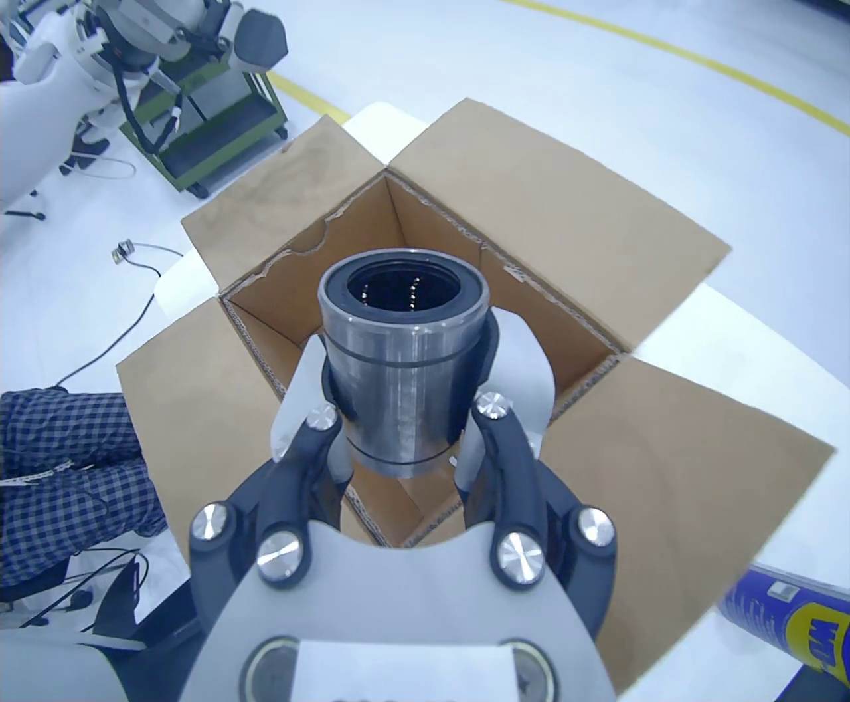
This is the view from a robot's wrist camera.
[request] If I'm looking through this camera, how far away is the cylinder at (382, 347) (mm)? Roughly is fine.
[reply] 85 mm.
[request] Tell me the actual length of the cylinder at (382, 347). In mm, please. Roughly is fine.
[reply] 79 mm.
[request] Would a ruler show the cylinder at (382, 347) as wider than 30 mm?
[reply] Yes.
